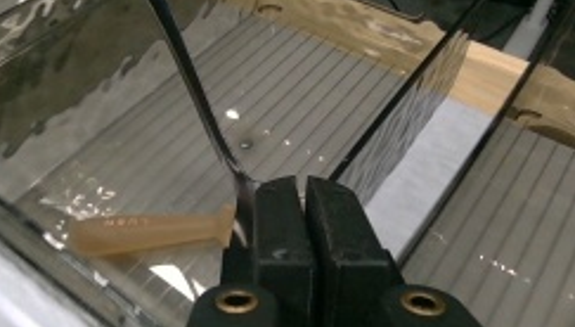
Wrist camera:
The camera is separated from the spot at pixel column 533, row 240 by 26.4 cm.
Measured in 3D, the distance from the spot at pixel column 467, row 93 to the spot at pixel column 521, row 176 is 6.6 cm.
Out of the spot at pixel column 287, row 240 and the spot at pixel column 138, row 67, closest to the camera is the spot at pixel column 287, row 240.
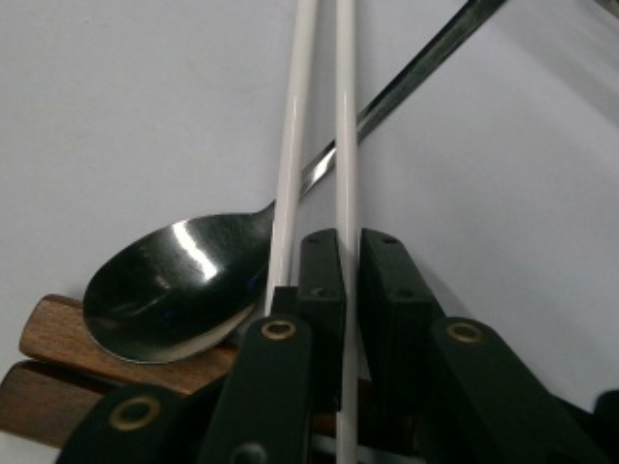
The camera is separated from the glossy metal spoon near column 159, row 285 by 9.5 cm.
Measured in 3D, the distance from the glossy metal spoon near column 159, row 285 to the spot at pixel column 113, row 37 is 10.1 cm.
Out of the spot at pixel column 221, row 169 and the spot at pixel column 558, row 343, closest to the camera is the spot at pixel column 558, row 343.
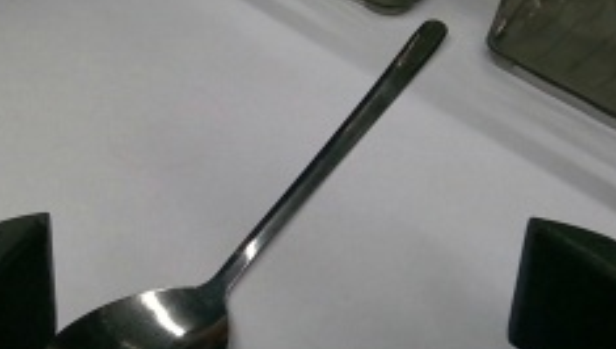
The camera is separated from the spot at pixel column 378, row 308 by 14.5 cm.
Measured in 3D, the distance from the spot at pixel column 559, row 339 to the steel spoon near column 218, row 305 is 7.7 cm.
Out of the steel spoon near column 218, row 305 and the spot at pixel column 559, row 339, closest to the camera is the spot at pixel column 559, row 339.
